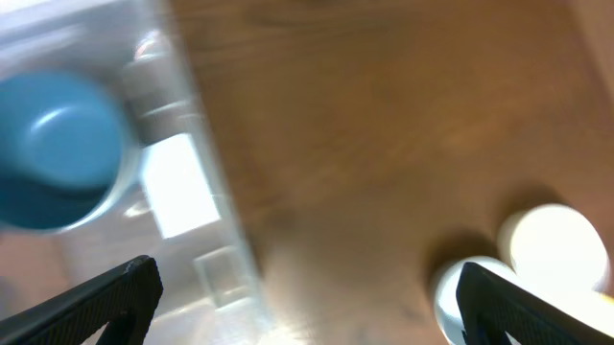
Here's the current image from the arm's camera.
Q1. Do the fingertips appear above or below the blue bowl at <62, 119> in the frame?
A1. below

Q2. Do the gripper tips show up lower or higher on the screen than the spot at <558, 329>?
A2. higher

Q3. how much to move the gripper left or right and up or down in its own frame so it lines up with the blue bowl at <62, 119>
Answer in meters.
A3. 0.290 m left and 0.025 m down

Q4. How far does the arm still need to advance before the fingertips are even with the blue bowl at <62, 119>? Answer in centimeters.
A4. approx. 28.7 cm

